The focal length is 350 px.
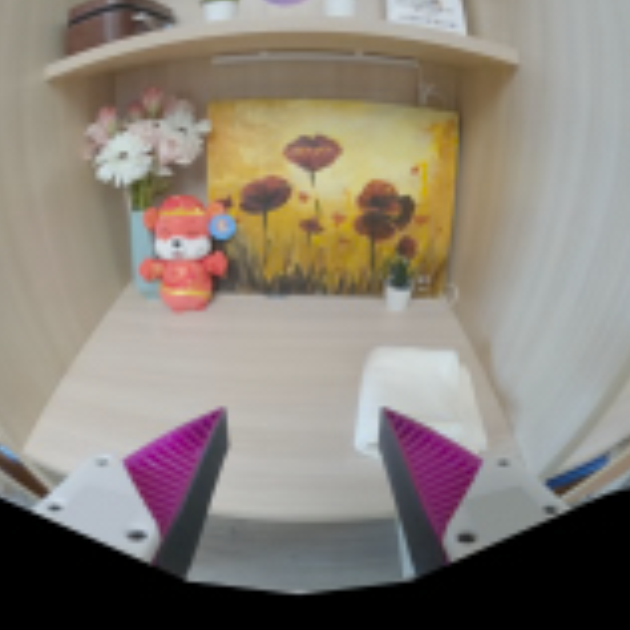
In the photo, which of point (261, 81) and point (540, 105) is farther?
point (261, 81)

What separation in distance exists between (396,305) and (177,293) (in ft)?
1.416

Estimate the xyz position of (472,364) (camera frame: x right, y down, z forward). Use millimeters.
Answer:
(278, 93, 570)

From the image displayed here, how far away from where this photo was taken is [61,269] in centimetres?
49.1

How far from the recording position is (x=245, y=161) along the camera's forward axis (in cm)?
60.9

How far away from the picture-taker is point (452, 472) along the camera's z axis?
0.330 feet

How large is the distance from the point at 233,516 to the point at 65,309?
17.84 inches

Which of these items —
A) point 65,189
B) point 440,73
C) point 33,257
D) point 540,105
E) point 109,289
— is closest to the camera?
point 540,105

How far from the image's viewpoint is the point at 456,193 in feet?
2.135

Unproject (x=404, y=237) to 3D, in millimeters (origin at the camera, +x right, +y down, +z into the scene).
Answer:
(182, -153, 674)

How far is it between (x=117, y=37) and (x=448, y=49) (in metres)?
0.487

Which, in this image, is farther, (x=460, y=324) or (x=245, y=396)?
(x=460, y=324)

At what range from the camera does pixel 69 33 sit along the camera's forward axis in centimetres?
28.8

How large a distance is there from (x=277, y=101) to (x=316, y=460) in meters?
0.602

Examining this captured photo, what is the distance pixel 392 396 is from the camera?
18.26 inches

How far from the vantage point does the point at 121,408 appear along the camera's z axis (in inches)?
18.39

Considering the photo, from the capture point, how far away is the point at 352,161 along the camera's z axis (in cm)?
60.9

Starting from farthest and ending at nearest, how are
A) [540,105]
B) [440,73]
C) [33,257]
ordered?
[440,73] → [33,257] → [540,105]

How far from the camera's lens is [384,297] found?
28.88 inches

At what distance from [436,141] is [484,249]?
229mm

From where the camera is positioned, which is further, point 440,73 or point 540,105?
point 440,73

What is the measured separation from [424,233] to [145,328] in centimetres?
58.7

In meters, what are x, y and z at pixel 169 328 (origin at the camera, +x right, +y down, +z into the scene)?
(-0.278, 0.031, 0.630)
